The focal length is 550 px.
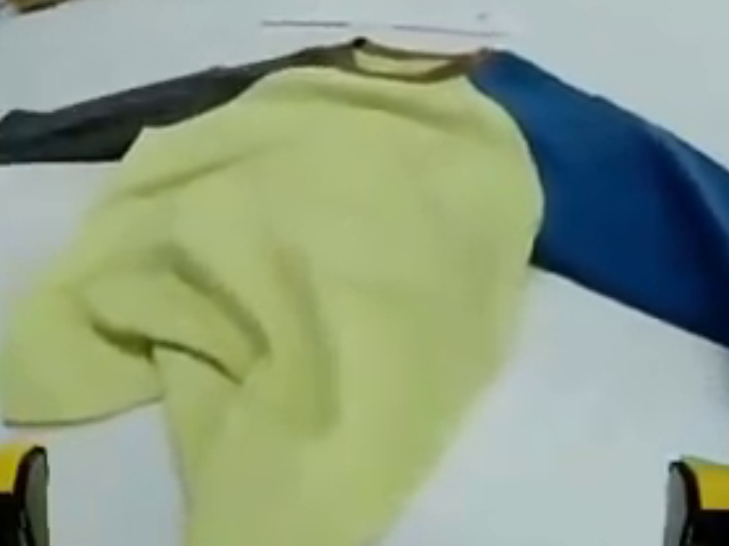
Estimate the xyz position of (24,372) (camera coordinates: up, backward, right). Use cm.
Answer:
(-6.1, -26.5, -18.7)

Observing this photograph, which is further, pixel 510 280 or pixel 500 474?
pixel 510 280

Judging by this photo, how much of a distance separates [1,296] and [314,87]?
0.918 ft

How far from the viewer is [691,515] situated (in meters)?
0.072

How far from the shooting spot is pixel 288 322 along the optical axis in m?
0.248

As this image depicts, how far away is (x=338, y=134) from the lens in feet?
1.192

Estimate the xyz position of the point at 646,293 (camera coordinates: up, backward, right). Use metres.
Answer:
(-0.012, -0.226, 0.126)

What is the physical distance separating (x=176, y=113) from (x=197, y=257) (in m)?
0.222

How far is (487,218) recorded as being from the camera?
27.7cm

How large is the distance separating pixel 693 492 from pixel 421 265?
0.637 feet

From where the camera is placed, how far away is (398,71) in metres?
0.400

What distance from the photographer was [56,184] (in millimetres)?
415

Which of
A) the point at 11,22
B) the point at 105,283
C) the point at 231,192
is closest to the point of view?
the point at 105,283

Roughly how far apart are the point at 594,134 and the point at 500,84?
0.281ft

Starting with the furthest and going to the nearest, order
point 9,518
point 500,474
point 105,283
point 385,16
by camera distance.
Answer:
point 385,16
point 105,283
point 500,474
point 9,518

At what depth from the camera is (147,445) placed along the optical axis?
228 mm

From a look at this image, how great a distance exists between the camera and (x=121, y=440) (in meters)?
0.232

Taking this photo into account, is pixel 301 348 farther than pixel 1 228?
No

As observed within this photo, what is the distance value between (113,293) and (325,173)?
14.5cm

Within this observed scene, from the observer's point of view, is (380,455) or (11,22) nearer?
(380,455)

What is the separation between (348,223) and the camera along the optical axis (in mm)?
296

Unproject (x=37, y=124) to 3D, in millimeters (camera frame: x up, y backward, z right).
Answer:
(156, -520, -362)

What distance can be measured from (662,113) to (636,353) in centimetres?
19.0
